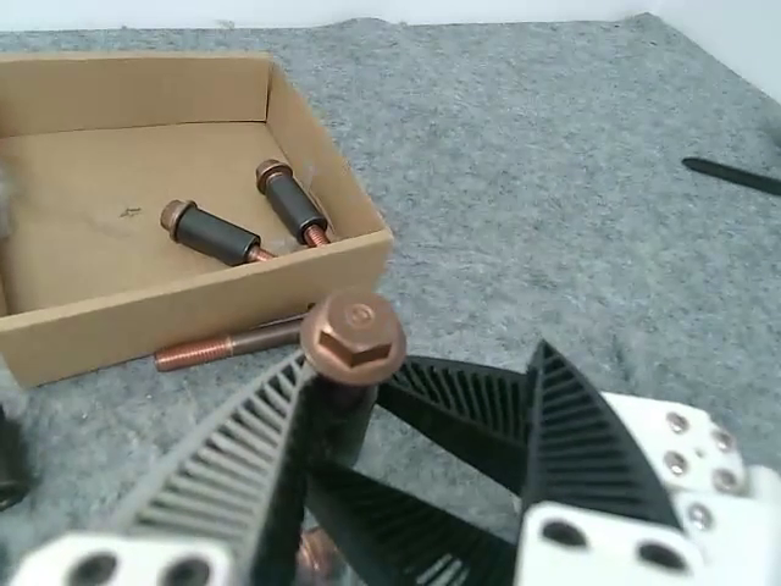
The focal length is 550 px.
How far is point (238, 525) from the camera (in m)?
0.079
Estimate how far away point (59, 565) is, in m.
0.069
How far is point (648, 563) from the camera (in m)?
0.072
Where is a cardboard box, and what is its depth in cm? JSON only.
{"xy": [110, 137], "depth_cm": 34.3}
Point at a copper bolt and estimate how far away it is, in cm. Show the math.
Location: (354, 341)
Edges: (307, 357), (398, 321)
Span in pixels = sqrt((398 - 307)**2 + (357 - 321)**2) = 98 px
Actual span ~ 2.0 cm
Depth = focal length * actual span / span in pixels = 550 * 2.0 / 98 = 11.2 cm
